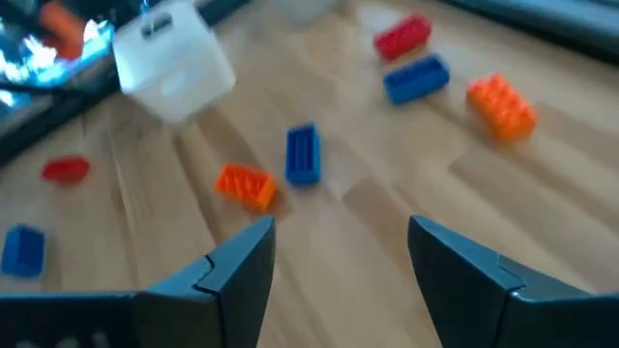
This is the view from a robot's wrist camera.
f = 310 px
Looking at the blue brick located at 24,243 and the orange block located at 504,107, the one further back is the blue brick.
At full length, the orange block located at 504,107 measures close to 7 cm.
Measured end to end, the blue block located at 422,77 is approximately 7 cm.
